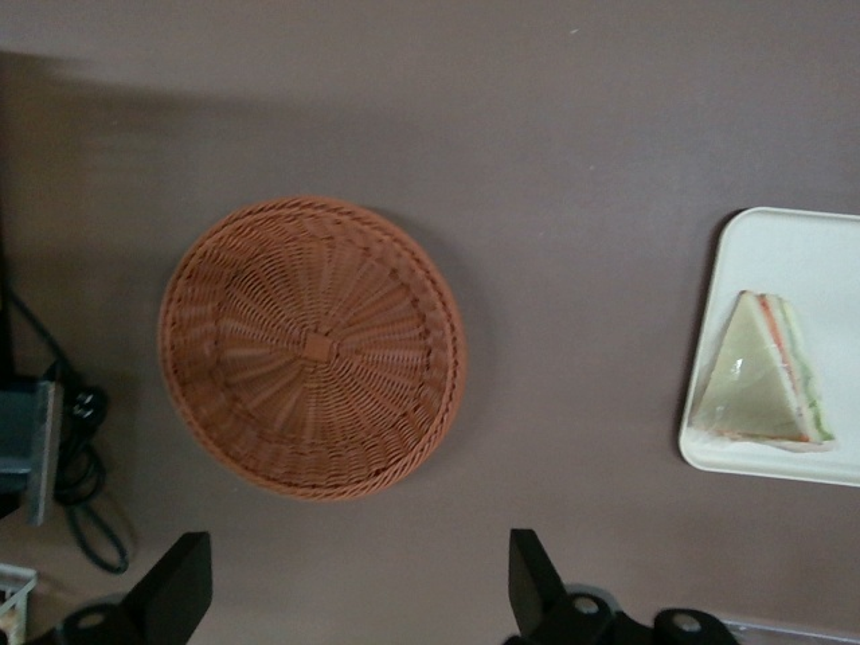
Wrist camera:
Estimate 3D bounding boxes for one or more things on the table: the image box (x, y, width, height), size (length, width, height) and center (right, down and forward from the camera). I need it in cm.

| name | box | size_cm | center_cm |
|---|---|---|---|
| brown wicker basket | [160, 196, 306, 304] | [28.2, 27.9, 5.8] | [-11.0, 2.8, 51.1] |

